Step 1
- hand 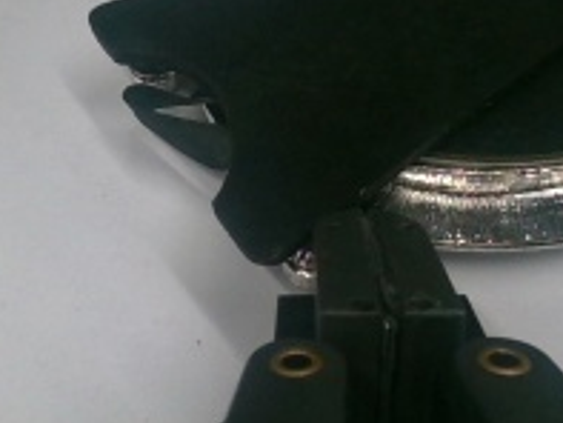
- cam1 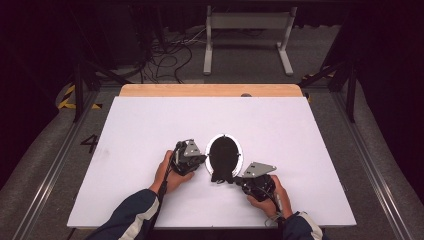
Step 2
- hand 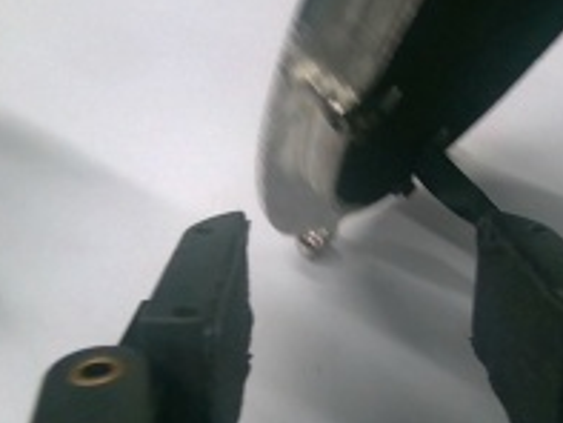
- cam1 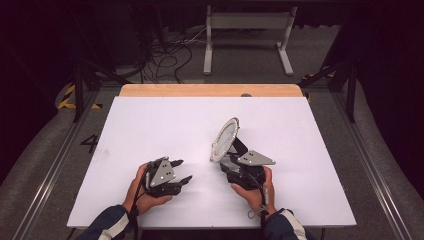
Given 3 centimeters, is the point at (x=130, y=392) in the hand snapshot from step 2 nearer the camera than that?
no

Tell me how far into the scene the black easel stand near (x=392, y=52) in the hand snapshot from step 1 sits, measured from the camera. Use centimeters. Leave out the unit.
12

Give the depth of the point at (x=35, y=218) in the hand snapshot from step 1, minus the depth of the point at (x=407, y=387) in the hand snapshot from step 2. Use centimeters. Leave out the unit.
-3

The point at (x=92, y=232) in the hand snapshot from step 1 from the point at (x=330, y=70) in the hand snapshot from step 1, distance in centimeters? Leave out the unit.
5

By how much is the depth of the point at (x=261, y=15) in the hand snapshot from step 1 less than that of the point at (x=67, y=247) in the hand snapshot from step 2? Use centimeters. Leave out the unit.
7

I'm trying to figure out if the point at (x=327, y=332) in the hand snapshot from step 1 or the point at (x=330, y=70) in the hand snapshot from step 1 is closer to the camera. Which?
point at (x=327, y=332) in the hand snapshot from step 1

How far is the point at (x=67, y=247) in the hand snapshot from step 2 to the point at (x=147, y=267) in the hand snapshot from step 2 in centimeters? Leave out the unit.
3

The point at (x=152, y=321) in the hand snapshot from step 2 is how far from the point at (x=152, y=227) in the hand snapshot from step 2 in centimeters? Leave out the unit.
13

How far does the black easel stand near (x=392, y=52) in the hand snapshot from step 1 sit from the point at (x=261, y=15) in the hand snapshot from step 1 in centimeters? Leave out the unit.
3

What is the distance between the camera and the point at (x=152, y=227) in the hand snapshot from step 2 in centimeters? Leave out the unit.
20

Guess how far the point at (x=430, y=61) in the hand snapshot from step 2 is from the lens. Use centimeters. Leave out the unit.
12

